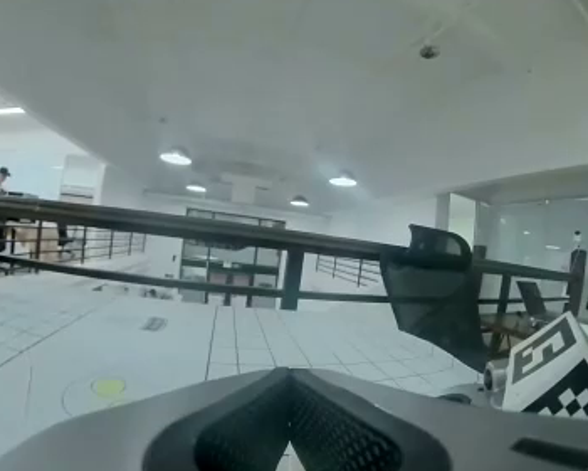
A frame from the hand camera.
Q: Estimate how far from the lens the point at <375, 143> is.
A: About 509 centimeters.
Q: Which is nearer to the camera, would you say: the point at <274, 12> or the point at <399, 343>?
A: The point at <399, 343>.
Q: What depth does the camera see the point at <409, 39> at?
A: About 249 centimeters.
Q: Say the depth of the point at <340, 39>.
A: About 271 centimeters.
